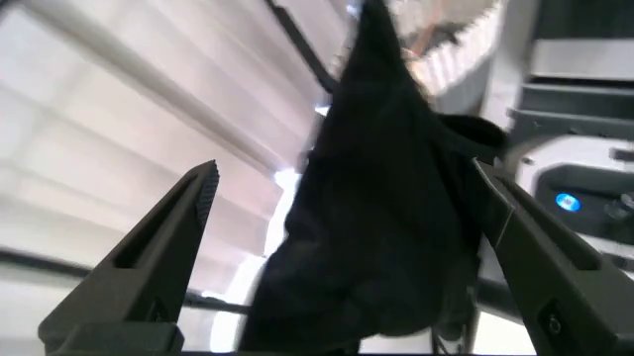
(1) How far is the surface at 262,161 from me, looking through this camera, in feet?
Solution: About 5.0 feet from the camera.
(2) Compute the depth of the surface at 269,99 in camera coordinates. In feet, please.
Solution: 4.7 feet, roughly.
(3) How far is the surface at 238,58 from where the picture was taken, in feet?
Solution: About 4.1 feet from the camera.
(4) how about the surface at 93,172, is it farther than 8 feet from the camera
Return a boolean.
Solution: False
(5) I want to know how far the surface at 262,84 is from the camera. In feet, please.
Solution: 4.5 feet or so.
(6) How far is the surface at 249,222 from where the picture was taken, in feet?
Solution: About 5.0 feet.
